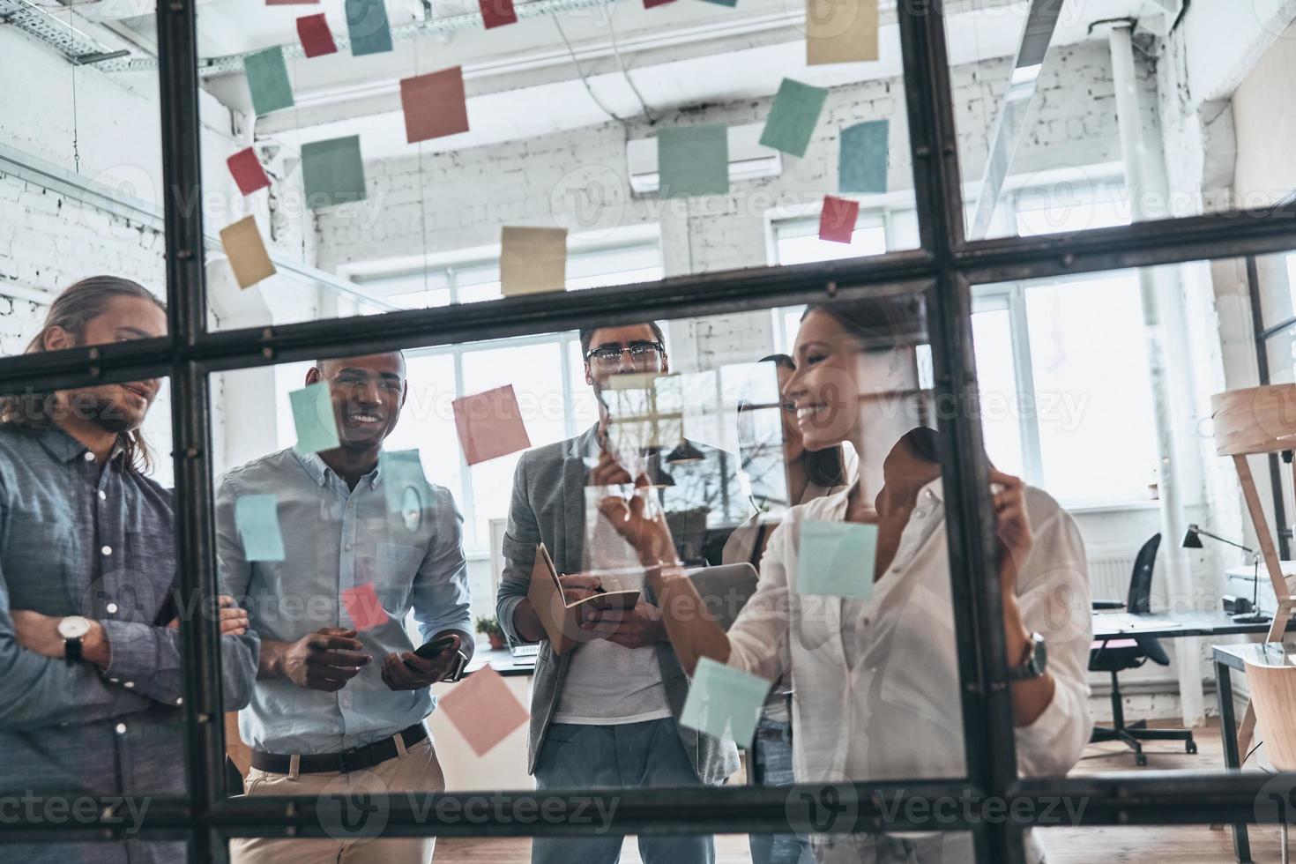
Prompt: The pink sticky note at (482, 710) width?
A: 8cm B: 4cm
Response: A

Prompt: Judging by the image, how wide do you think the green sticky note at (725, 701) is?
A: 8cm B: 17cm
Response: A

Prompt: Tell me the distance between the camera and the pink sticky note at (482, 710).
A: 78cm B: 159cm C: 39cm
Response: B

Prompt: Along whichever side is longest, how long is the office chair?
A: 29cm B: 84cm C: 41cm D: 59cm
Response: B

